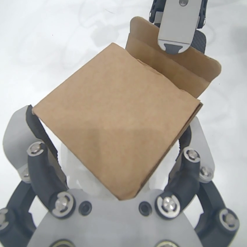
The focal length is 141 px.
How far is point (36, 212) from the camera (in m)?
0.13
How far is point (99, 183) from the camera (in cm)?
14.4
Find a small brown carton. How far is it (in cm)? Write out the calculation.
Position in the image: (119, 117)
Edge pixels: (78, 158), (190, 47)
Size in pixels = sqrt((190 - 78)**2 + (158 - 47)**2) = 158 px
Actual size ~ 9.9 cm
Distance from the camera = focal length * actual size / size in pixels = 141 * 9.9 / 158 = 8.8 cm
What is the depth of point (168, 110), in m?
0.09
